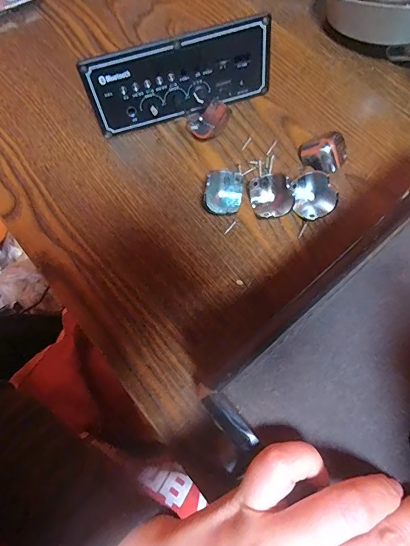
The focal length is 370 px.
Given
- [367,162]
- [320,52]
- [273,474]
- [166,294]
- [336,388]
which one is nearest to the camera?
[273,474]

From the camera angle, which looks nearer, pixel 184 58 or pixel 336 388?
pixel 336 388

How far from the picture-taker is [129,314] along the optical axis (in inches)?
10.81

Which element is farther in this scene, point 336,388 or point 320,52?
point 320,52

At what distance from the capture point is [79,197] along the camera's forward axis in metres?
0.301

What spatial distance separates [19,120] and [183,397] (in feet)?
0.896

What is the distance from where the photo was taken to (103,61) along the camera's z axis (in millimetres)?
269

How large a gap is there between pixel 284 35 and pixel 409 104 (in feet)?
0.432

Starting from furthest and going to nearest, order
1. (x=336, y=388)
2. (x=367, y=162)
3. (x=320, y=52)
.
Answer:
(x=320, y=52), (x=367, y=162), (x=336, y=388)

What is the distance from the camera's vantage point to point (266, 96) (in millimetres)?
328

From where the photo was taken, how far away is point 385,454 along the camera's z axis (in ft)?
0.527

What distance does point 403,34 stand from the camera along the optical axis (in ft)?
0.985

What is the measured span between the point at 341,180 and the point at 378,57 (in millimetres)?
135

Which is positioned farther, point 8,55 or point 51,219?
point 8,55

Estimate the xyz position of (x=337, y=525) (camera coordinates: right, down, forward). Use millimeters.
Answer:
(45, 85, 125)

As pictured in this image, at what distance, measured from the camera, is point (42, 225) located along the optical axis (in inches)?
11.56

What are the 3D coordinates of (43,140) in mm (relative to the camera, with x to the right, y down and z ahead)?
(-139, -114, 317)

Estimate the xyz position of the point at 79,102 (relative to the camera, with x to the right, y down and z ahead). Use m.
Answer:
(-0.112, -0.152, 0.328)

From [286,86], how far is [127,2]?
0.593 ft

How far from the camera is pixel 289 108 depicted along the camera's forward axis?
0.323 m

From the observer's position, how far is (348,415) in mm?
166

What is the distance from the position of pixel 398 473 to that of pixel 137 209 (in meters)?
0.239

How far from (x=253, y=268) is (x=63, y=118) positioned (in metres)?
0.213
